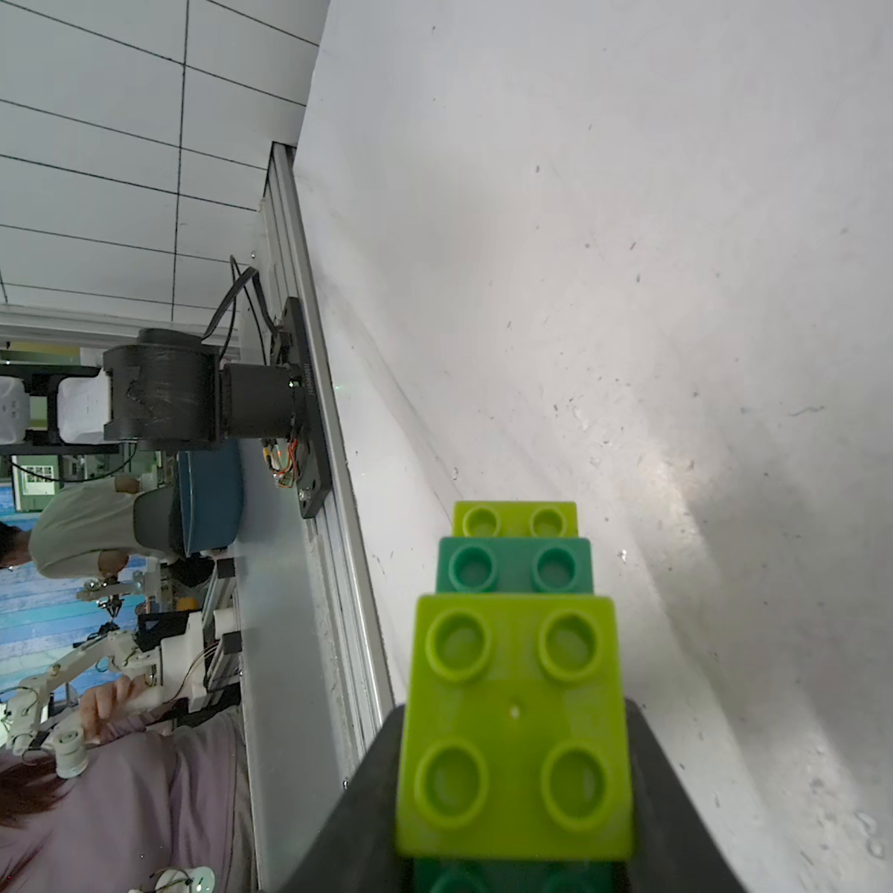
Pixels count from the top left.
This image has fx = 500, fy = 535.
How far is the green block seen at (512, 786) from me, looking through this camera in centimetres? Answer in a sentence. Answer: The camera sees the green block seen at (512, 786) at a depth of 7.2 centimetres.
